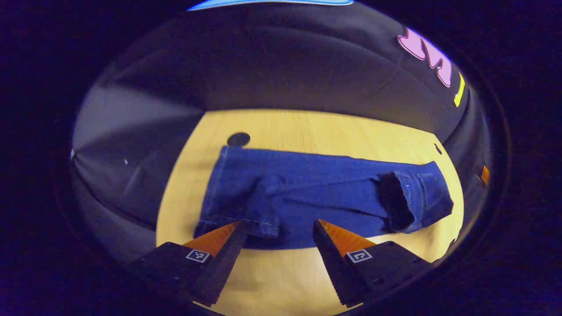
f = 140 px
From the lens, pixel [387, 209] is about 22.5 centimetres away.
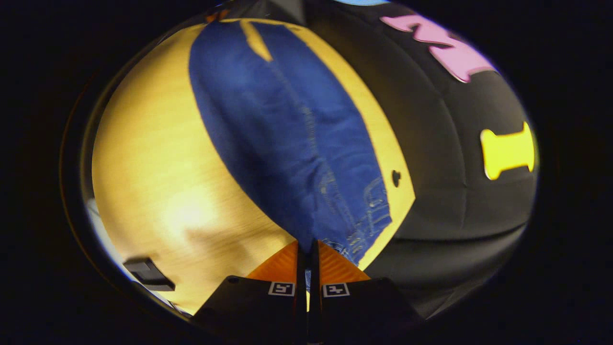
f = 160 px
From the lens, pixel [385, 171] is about 37.8 centimetres away.
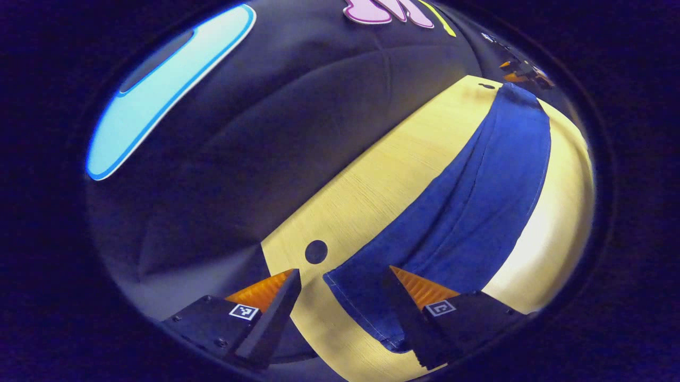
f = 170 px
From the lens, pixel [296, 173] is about 28.5 centimetres away.
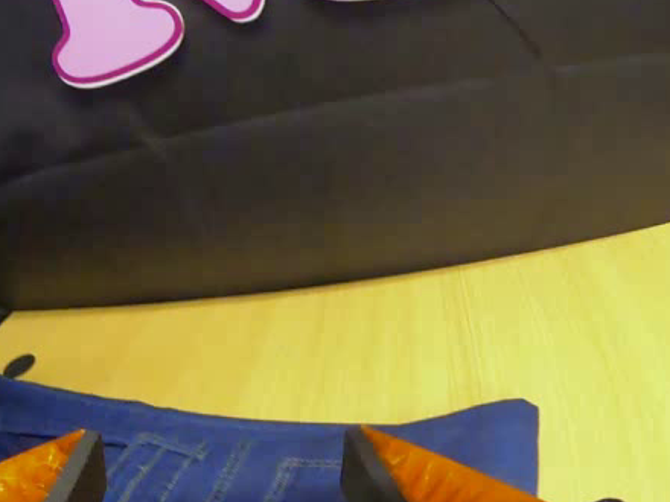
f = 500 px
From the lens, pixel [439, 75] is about 34.2 centimetres away.
